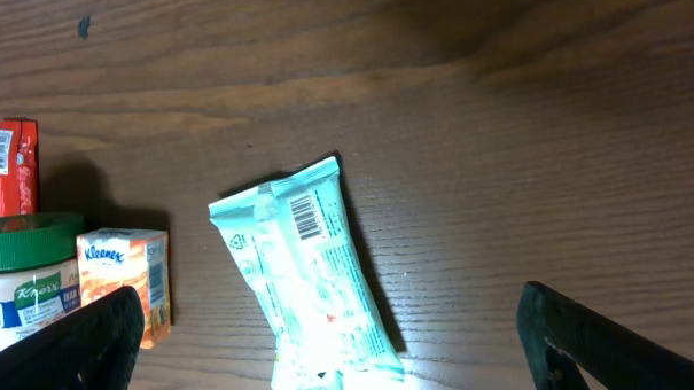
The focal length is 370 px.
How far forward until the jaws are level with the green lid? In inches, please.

4.4

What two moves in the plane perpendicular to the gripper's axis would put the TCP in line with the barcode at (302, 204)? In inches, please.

left: 0.5, down: 1.1

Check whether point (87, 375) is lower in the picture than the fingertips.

Yep

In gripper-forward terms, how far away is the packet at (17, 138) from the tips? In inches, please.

7.3

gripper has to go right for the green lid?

Nope

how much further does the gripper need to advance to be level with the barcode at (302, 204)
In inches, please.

4.6

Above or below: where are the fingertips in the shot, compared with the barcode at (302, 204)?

Below

